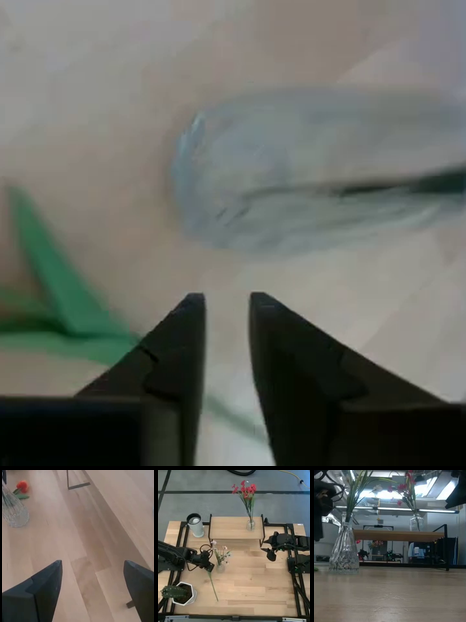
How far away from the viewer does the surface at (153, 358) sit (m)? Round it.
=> Around 0.07 m
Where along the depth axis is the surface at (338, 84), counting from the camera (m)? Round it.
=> Around 0.25 m
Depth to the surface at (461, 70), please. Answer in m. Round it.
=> Around 0.32 m
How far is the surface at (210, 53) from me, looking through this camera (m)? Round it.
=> Around 0.20 m
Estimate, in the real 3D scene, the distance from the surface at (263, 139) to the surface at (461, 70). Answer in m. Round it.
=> Around 0.19 m
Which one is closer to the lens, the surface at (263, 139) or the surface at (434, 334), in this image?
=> The surface at (263, 139)
